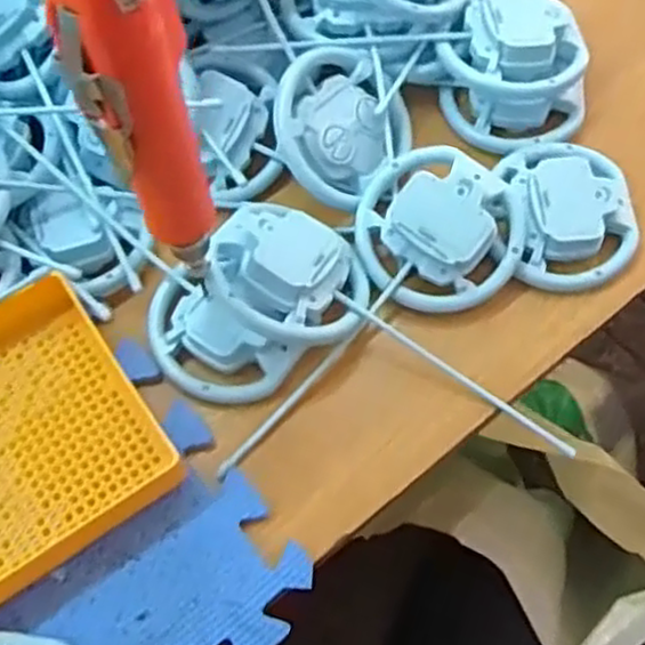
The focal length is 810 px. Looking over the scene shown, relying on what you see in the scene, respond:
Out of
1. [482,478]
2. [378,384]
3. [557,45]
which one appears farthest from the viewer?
[482,478]

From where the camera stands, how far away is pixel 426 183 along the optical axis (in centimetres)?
49.8

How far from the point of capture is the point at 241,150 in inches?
21.57

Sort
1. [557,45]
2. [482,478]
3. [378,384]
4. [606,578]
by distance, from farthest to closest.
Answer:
[606,578], [482,478], [557,45], [378,384]

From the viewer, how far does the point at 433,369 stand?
0.492 metres

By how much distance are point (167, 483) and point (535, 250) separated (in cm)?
26.5

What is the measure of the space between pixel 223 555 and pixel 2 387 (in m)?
0.168

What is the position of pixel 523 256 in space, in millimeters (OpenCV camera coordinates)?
(127, -42, 511)

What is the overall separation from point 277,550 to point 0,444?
0.566 ft

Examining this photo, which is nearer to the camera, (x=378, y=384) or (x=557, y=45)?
(x=378, y=384)

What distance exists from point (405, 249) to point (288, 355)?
0.321 ft

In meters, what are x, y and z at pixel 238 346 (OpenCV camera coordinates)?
(-0.050, 0.014, 0.483)

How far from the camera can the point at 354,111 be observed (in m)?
0.534

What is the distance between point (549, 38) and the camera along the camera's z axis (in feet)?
1.780

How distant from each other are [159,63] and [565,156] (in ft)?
1.008

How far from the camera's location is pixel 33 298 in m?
0.497

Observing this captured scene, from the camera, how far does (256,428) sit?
1.600ft

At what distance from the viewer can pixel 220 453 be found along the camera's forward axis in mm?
485

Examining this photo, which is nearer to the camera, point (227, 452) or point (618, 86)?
point (227, 452)

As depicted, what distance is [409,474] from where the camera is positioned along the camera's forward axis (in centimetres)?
47.6

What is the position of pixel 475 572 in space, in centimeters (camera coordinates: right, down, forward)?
(12.5, 20.5, 65.5)

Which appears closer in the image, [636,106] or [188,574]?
[188,574]

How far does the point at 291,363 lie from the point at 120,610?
0.169m
